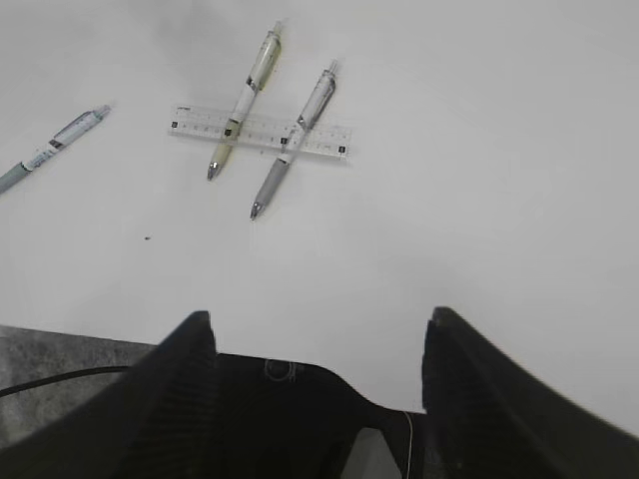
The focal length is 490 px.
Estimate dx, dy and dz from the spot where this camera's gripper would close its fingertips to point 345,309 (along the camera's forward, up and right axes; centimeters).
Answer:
(26.5, -4.5, 2.1)

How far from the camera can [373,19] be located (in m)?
0.413

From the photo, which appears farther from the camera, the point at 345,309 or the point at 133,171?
the point at 133,171

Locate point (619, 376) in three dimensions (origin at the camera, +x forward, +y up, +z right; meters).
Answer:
(0.341, -0.108, 0.206)

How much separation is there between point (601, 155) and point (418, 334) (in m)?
0.188

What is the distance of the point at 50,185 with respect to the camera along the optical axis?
1.499 feet

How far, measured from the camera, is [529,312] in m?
0.358

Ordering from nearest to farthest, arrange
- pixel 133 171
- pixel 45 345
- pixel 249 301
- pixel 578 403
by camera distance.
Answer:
pixel 578 403, pixel 249 301, pixel 133 171, pixel 45 345

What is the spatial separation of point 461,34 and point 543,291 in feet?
0.691

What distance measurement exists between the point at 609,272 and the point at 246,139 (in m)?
0.298

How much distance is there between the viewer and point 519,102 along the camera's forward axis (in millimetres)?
380

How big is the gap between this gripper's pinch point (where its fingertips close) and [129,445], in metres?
0.059

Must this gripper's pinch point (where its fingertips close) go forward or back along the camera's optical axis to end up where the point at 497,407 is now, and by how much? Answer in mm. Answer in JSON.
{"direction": "back", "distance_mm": 44}

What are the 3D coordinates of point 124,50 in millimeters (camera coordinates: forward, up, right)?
(460, 159, -184)

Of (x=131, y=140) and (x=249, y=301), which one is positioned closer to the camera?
(x=249, y=301)

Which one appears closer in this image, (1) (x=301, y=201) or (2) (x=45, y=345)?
(1) (x=301, y=201)

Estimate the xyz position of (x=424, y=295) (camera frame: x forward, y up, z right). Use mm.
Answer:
(375, -58, 79)

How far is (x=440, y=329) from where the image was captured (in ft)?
0.343

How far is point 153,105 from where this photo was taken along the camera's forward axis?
17.55 inches

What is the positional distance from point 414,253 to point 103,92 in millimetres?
321

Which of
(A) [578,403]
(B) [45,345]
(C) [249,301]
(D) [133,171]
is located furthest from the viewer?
(B) [45,345]

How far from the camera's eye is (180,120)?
1.403 ft

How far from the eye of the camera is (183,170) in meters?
0.431

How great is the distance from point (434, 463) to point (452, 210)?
2.759 ft

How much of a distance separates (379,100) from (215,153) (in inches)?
5.75

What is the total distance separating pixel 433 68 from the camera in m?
0.397

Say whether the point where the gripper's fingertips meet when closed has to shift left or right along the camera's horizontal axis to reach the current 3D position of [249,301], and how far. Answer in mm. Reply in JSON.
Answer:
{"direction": "left", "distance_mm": 58}
